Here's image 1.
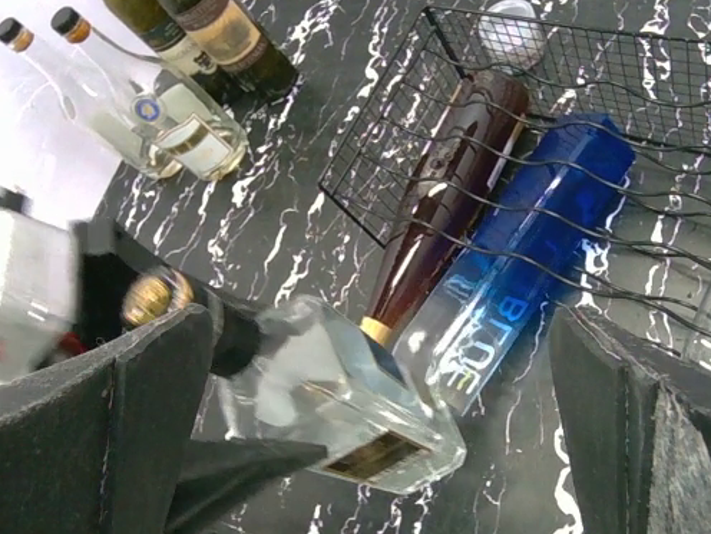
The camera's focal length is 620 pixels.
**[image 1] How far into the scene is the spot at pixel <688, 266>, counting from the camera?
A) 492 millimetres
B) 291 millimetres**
A

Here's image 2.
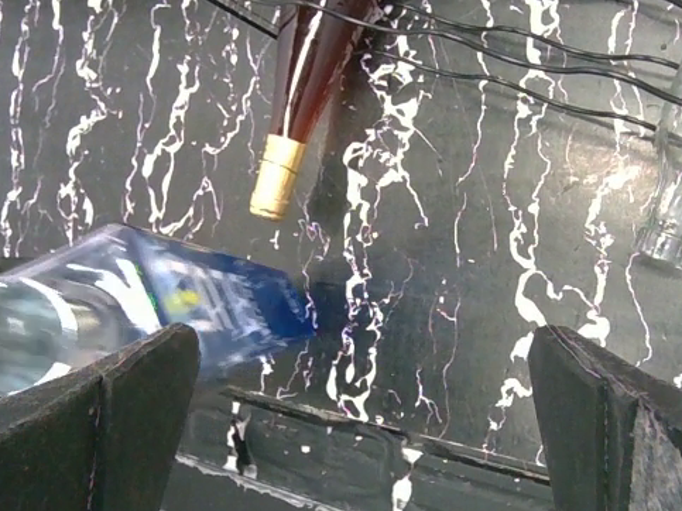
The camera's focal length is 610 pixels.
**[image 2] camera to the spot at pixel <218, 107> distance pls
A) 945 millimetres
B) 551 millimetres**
B

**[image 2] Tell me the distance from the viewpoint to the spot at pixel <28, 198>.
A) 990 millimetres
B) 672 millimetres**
B

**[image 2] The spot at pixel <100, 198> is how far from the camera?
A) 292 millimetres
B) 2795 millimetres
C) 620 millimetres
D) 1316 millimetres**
C

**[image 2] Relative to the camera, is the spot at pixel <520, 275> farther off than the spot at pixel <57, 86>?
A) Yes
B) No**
B

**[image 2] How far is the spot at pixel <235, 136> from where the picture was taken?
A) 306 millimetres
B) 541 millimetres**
B

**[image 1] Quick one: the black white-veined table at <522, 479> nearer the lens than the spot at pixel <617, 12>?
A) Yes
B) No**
A

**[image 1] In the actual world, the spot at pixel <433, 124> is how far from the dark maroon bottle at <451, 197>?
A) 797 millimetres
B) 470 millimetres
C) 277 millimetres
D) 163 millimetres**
D

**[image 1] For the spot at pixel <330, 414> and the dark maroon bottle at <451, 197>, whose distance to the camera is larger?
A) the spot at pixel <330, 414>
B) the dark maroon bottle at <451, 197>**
B

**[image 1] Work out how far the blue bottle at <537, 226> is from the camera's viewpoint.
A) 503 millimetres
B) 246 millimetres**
A

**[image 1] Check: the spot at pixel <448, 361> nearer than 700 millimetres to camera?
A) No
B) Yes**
B

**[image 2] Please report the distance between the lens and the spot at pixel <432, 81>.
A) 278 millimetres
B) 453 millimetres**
B

